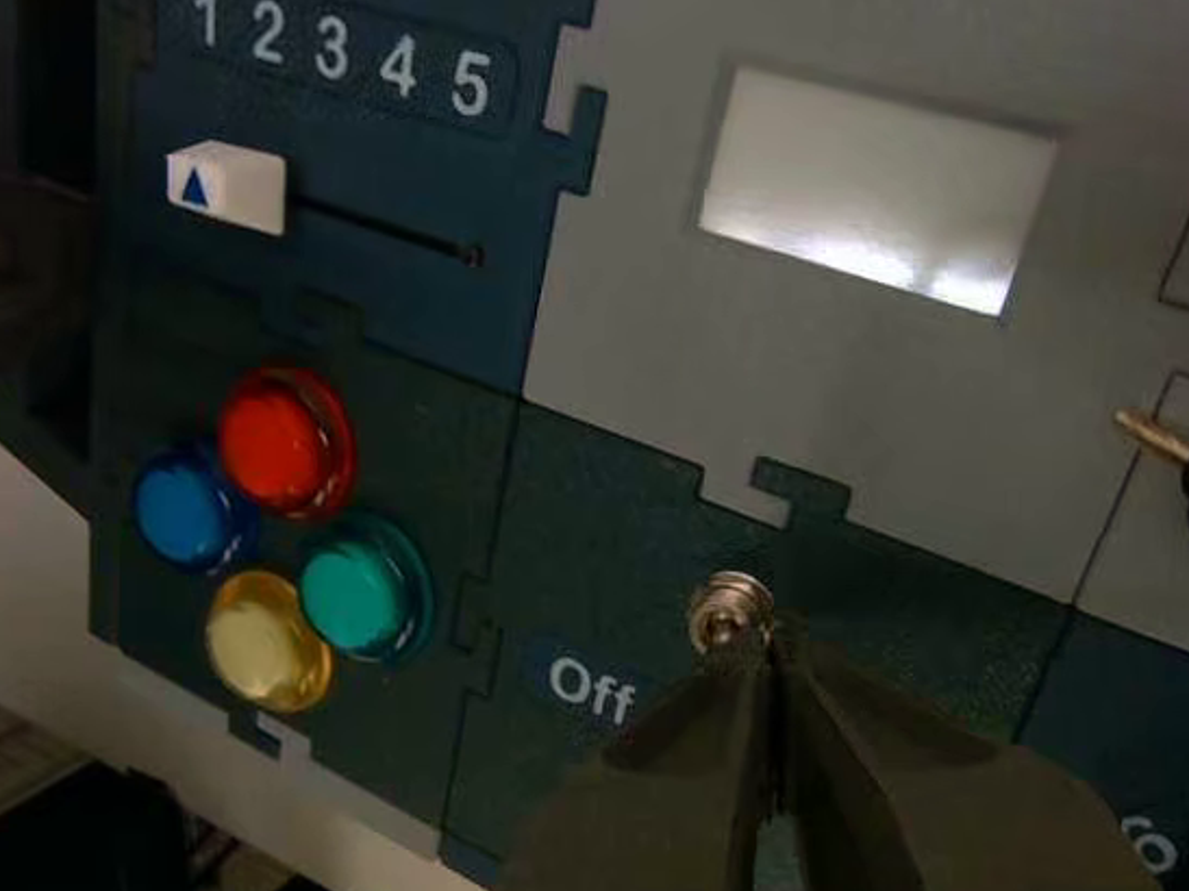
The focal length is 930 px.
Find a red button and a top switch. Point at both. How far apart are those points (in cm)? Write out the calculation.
Red button: at (290, 446), depth ≈ 18.1 cm
Top switch: at (224, 181), depth ≈ 16.3 cm
Offset in the image plane ≈ 4.6 cm
Depth offset = 18.1 - 16.3 = 1.8 cm
Straight-line distance = sqrt(offset in the image plane^2 + depth offset^2) = sqrt(4.6^2 + 1.8^2) = 4.9 cm
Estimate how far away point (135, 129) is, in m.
0.186
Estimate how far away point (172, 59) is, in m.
0.179
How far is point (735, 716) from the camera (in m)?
0.104
